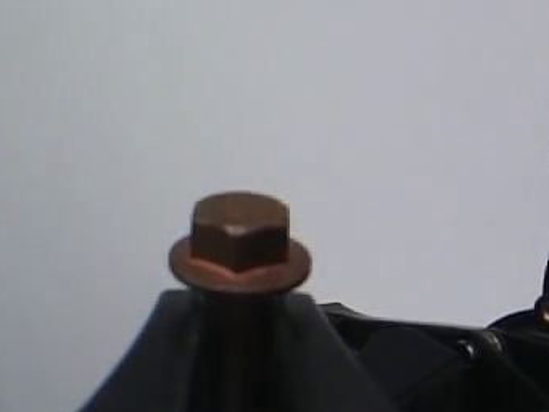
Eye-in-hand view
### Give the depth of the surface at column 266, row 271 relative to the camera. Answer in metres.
0.11 metres

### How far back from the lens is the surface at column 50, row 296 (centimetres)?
106 centimetres

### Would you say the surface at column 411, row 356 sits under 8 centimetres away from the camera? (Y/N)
N

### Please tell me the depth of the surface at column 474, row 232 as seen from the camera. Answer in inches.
29 inches

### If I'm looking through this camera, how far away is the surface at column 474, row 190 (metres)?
0.72 metres

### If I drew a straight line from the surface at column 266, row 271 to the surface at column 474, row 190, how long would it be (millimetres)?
642 millimetres

